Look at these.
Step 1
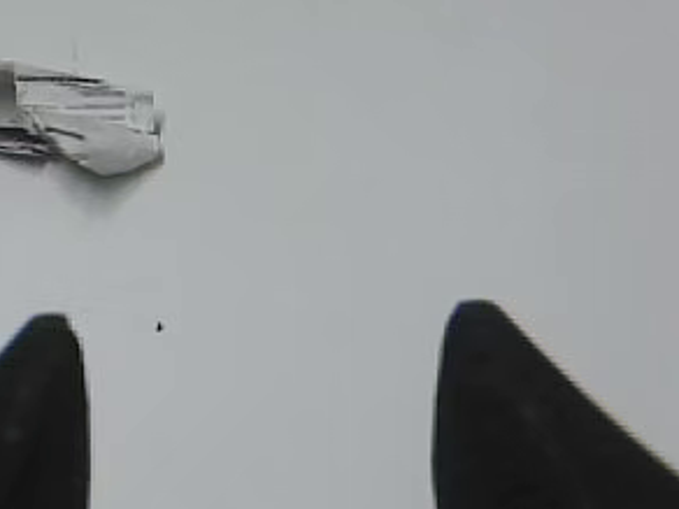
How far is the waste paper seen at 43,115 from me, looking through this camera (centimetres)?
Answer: 39.4 centimeters
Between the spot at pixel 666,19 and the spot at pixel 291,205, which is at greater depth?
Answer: The spot at pixel 666,19
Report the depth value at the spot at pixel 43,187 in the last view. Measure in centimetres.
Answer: 39.2 centimeters
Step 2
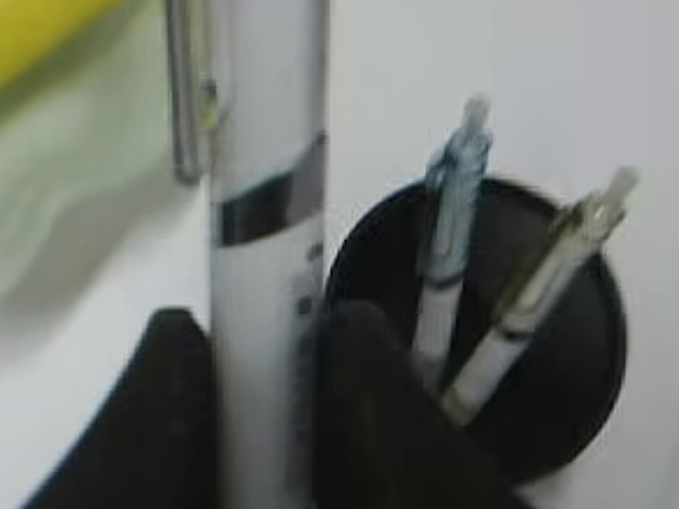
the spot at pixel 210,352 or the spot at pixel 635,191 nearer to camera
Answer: The spot at pixel 210,352
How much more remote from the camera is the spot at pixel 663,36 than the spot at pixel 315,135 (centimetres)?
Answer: 33.6 centimeters
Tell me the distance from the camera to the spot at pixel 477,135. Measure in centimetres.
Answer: 28.9 centimeters
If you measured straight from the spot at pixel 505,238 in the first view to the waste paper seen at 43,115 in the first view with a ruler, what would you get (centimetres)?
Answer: 16.9 centimeters
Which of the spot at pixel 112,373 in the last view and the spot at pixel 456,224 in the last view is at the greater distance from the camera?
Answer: The spot at pixel 112,373 in the last view
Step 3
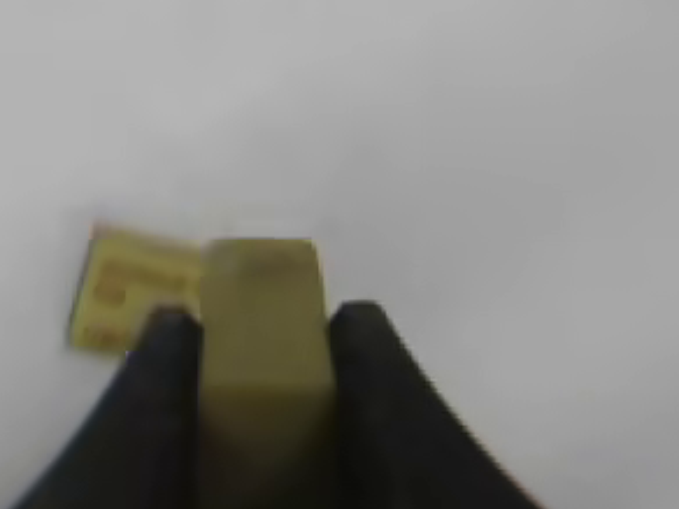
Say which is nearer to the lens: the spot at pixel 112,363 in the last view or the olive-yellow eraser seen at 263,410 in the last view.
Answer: The olive-yellow eraser seen at 263,410 in the last view
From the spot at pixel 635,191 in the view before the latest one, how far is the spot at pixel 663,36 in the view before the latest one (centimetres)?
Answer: 6.4 centimeters
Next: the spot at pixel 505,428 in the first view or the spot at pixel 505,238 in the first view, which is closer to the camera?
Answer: The spot at pixel 505,428 in the first view
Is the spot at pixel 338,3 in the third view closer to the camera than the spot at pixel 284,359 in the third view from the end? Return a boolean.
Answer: True
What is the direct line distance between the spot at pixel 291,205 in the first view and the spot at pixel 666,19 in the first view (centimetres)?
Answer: 18.9 centimeters
